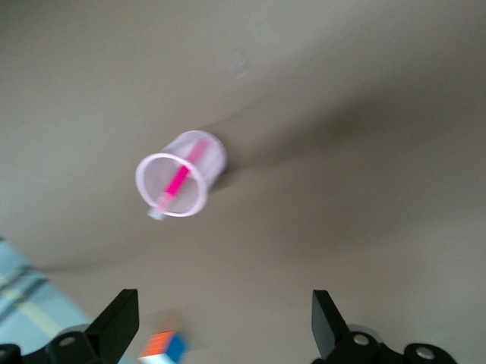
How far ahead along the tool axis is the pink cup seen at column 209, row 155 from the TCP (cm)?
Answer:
22.7 centimetres
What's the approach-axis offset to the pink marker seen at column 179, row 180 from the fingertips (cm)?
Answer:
23.5 centimetres
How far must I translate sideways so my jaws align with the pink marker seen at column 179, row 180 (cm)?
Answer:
Left 7.8 centimetres
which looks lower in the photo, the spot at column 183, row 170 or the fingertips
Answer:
The fingertips
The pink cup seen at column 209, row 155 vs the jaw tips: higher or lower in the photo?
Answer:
Higher
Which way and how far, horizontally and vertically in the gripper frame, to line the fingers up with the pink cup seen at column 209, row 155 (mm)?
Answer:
Left 37 millimetres, up 82 millimetres
